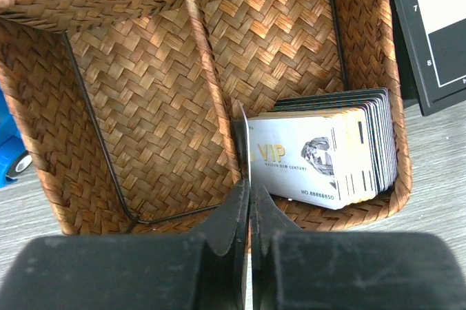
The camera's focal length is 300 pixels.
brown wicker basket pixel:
(147, 95)
